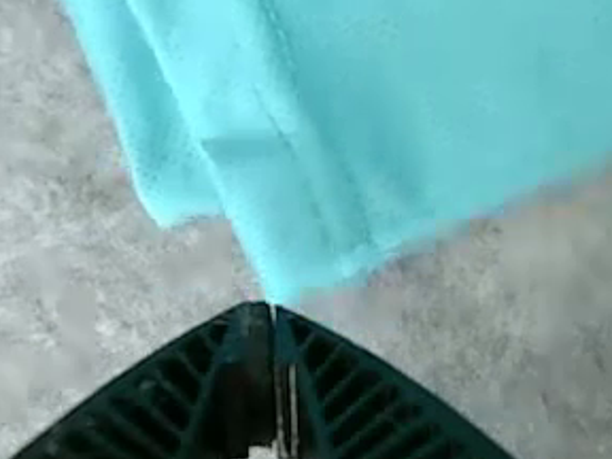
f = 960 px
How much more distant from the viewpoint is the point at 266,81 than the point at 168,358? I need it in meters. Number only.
0.022
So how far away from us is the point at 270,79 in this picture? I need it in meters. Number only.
0.140
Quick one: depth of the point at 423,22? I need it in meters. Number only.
0.140
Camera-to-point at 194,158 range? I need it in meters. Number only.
0.151
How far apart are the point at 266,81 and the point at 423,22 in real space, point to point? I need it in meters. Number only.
0.025
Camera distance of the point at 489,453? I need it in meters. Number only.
0.100
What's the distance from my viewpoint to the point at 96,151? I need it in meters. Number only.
0.157
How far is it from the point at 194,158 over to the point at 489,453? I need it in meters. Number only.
0.071
